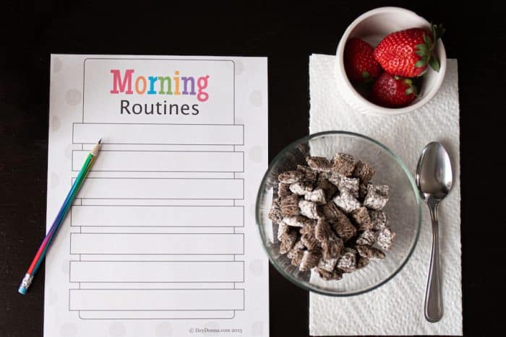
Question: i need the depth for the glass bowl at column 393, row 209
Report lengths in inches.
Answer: The depth is 23.8 in.

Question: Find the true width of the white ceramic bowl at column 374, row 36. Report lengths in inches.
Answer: About 4.0 in across.

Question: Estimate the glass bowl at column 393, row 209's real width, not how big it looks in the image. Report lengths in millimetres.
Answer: It measures about 152 mm.

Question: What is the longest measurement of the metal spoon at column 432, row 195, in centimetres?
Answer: My estimate is 17.3 cm.

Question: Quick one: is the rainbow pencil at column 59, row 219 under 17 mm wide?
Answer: Yep.

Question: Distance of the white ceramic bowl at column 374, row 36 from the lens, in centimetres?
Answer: Maybe 63.0 cm.

